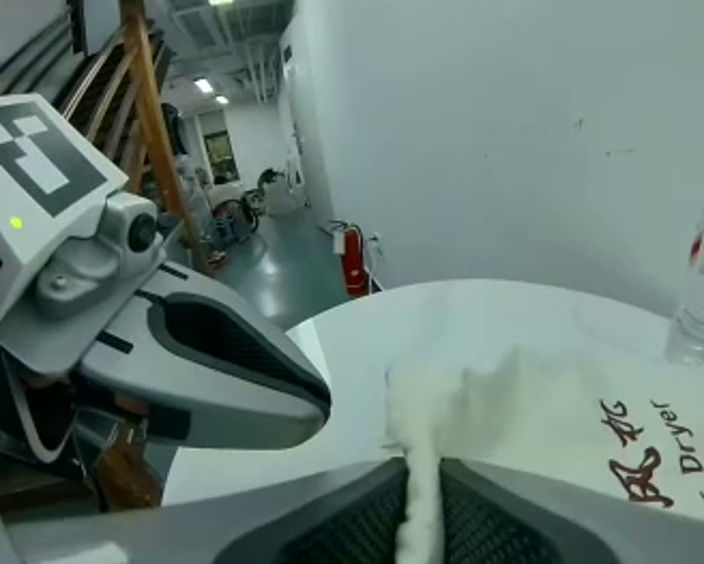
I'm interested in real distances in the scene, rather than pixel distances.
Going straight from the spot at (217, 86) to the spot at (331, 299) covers 12.0 ft.
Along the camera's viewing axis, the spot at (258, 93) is 13.3 ft out.
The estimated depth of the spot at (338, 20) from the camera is 4.6 ft.
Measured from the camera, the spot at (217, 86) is 13.2 ft away.
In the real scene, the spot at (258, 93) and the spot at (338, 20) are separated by 10.3 ft, point to point.
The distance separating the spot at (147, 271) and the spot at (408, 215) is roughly 3.5 ft.
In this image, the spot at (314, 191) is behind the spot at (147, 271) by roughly 10.7 ft.
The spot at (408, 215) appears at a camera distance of 3.8 ft.
